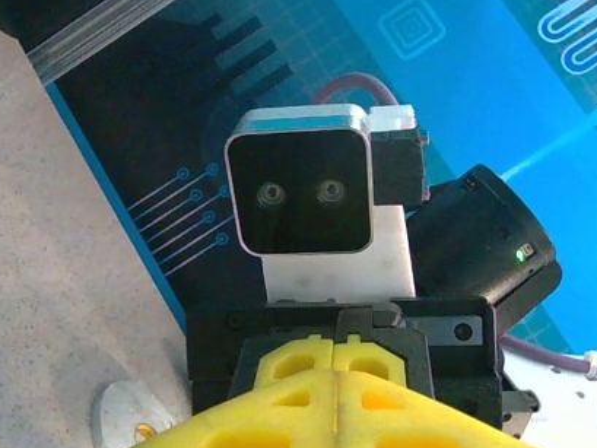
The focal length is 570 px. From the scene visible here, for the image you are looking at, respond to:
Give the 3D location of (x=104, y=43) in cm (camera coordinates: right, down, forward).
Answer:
(-28.9, -27.0, 84.5)

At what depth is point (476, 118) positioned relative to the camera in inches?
29.87

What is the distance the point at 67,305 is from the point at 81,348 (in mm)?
44

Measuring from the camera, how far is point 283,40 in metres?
0.810

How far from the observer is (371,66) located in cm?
78.7

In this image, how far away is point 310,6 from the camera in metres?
0.805

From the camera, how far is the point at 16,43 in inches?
31.06

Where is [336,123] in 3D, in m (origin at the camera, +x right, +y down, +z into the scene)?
(0.011, -0.029, 0.164)

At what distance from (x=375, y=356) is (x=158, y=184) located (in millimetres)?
718

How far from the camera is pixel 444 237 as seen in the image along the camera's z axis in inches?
9.83

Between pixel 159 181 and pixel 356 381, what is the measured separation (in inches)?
30.53

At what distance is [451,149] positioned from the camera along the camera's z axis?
2.504 feet

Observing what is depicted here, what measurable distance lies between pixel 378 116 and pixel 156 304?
0.580m

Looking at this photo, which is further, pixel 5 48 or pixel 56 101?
pixel 56 101

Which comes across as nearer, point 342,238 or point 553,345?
point 342,238

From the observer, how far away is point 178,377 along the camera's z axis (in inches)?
25.74

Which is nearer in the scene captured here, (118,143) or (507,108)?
(507,108)

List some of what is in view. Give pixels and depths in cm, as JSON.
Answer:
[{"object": "small silvery disc", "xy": [132, 419], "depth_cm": 50.3}]
